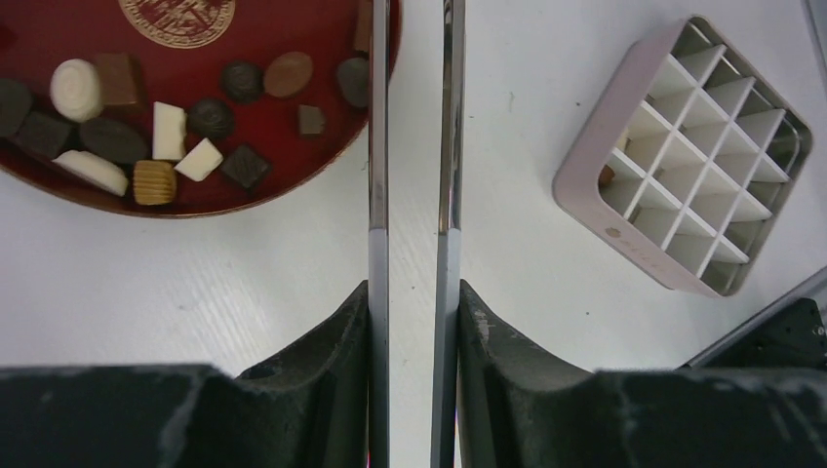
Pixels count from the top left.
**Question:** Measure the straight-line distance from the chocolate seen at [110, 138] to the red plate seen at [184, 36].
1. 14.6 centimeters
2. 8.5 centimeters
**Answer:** 2

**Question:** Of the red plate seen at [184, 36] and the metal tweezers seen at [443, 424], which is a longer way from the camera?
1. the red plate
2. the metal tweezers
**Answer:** 1

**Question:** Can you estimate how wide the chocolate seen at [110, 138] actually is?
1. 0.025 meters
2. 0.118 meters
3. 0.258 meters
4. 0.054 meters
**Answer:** 1

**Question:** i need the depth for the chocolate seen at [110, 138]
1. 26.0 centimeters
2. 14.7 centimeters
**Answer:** 1

